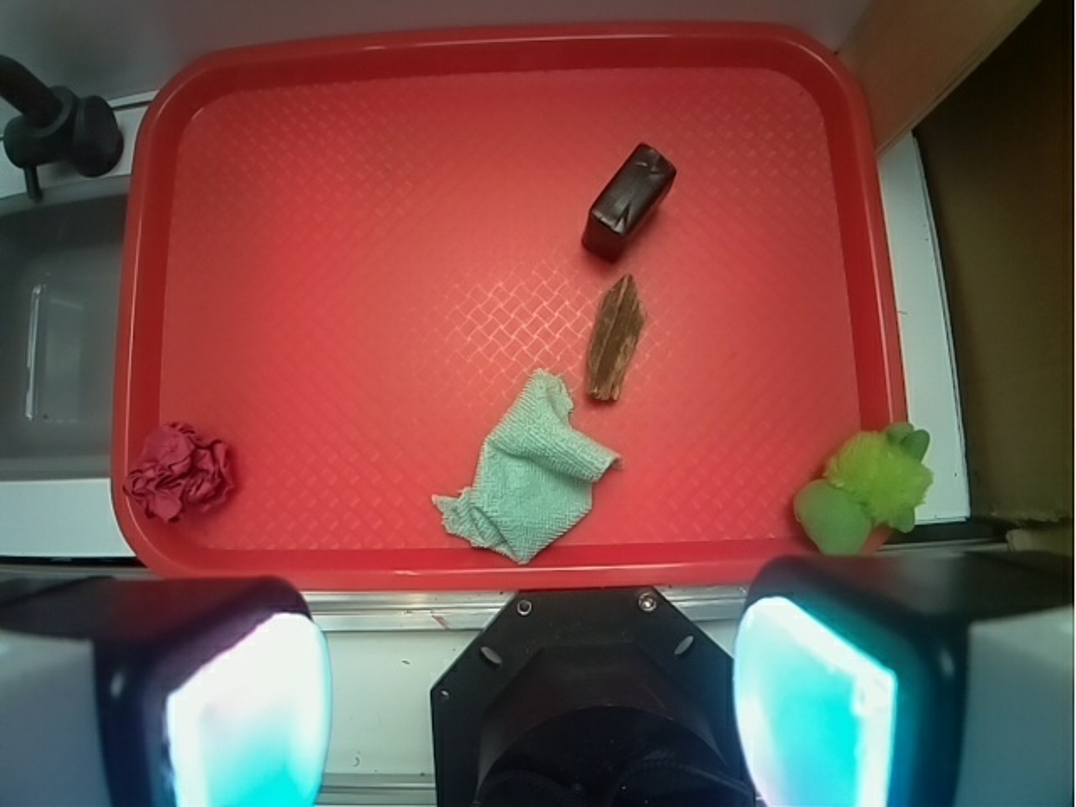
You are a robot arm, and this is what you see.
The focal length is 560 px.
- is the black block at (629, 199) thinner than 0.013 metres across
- No.
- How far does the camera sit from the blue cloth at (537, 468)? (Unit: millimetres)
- 270 millimetres.
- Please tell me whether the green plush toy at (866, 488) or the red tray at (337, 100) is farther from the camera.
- The red tray.
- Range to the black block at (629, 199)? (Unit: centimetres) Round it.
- 26 centimetres.
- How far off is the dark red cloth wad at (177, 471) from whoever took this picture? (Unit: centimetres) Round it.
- 27 centimetres.
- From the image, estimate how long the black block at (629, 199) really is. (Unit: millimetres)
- 57 millimetres.
